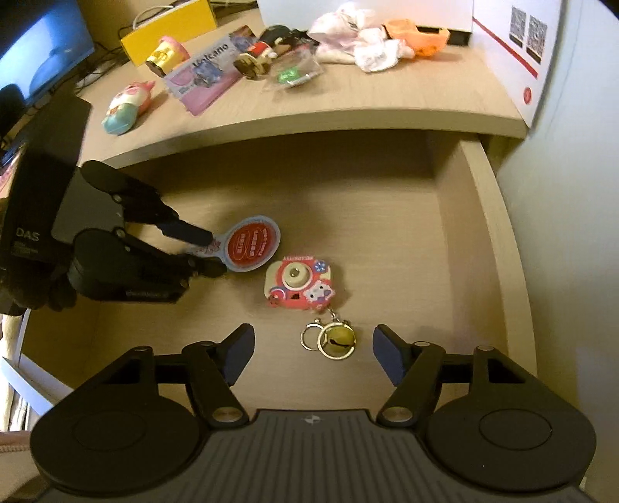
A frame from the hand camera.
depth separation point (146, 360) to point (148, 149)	146 mm.
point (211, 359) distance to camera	82 mm.
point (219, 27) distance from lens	397 mm.
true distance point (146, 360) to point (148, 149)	224 mm.
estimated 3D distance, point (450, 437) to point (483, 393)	20 mm.
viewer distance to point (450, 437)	46 mm.
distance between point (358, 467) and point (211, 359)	57 mm.
